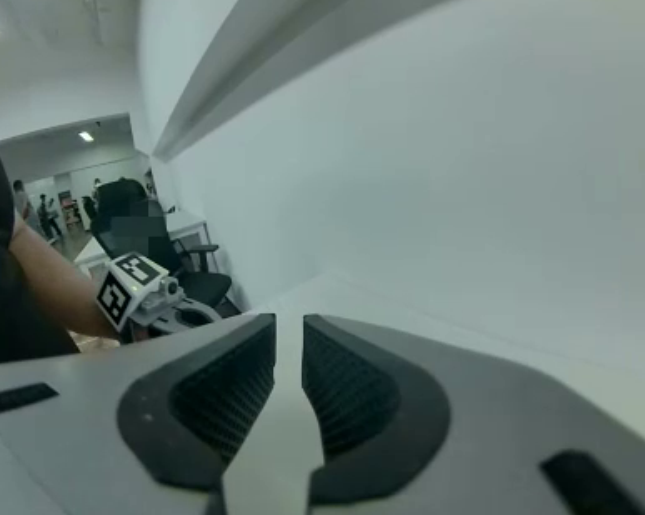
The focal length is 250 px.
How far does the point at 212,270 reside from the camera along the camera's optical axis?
1.984 metres

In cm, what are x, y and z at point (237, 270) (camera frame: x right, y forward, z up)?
(-52.0, 151.9, -9.6)

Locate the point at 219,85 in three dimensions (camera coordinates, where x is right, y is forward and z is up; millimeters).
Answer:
(-421, 816, 701)

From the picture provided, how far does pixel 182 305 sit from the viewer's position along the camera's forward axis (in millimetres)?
328

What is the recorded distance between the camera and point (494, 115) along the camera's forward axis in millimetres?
289

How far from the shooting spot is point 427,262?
491 millimetres

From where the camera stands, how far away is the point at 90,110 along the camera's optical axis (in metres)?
1.889

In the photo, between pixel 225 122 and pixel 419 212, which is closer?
pixel 419 212

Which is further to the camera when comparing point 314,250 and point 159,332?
point 314,250

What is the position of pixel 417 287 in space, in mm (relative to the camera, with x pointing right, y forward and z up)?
(199, 537, -67)

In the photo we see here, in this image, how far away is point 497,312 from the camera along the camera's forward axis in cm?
41.9

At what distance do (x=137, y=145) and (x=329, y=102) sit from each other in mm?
3195

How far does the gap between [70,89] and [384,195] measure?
147.78 inches

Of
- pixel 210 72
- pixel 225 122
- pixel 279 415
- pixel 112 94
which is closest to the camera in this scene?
pixel 279 415

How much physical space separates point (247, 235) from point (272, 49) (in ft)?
2.751

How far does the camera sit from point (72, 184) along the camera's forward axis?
10.170ft

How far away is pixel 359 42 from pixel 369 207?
34.1cm

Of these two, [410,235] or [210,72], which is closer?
[410,235]

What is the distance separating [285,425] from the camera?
1.184 ft

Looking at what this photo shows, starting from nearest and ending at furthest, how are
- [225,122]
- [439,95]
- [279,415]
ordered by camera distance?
[439,95]
[279,415]
[225,122]

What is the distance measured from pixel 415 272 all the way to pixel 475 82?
0.363 m

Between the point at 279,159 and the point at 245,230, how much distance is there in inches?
21.36

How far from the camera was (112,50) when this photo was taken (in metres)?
1.746
